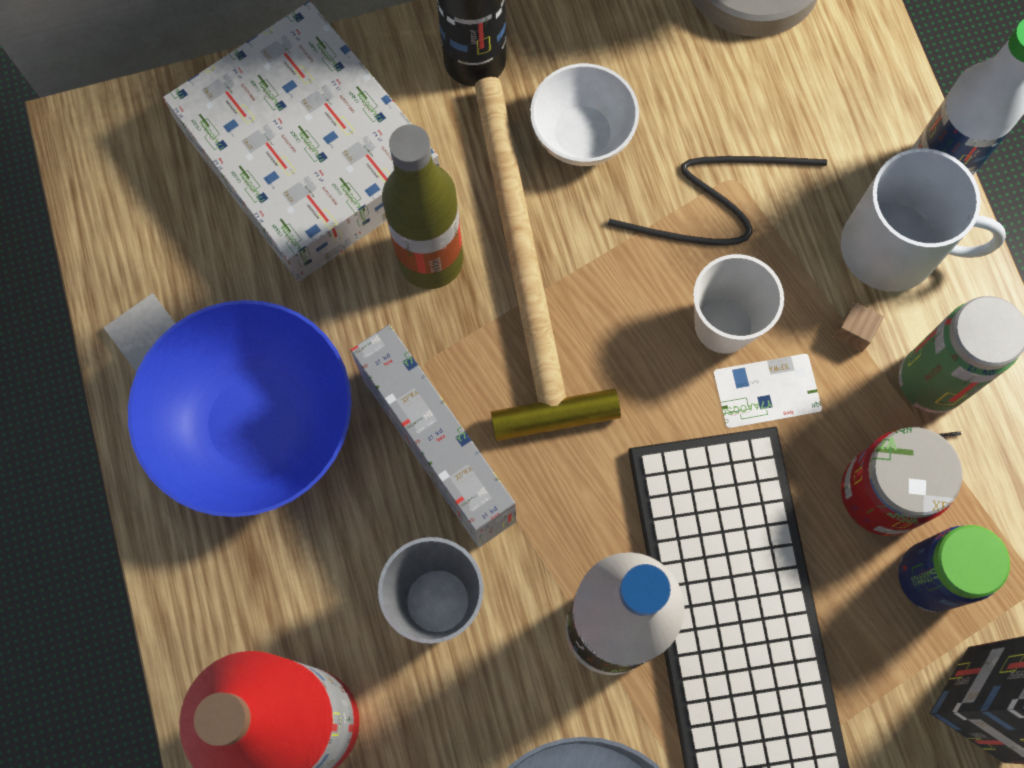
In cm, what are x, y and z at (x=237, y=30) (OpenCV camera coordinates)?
(-28.2, -36.3, 128.4)

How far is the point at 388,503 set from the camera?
1.079 m

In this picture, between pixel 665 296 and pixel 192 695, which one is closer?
pixel 192 695

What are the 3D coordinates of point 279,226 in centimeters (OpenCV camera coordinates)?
(-20.2, -13.7, 108.7)

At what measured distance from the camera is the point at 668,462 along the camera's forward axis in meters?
1.070

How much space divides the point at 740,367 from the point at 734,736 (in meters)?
0.316

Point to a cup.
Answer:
[430, 590]

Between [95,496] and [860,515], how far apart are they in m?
1.181

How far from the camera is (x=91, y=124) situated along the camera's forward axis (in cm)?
117.8

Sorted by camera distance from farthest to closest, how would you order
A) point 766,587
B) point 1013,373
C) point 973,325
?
1. point 1013,373
2. point 766,587
3. point 973,325

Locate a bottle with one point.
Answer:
(422, 212)

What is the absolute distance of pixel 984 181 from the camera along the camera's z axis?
1.941 metres

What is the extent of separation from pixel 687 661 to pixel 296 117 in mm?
581

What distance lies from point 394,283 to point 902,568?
505 mm

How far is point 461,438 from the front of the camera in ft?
3.269

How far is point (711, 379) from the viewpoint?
3.632 ft

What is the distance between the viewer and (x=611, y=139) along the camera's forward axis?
1.164 m

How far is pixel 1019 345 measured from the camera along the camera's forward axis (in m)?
0.962

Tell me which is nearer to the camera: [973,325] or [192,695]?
[192,695]
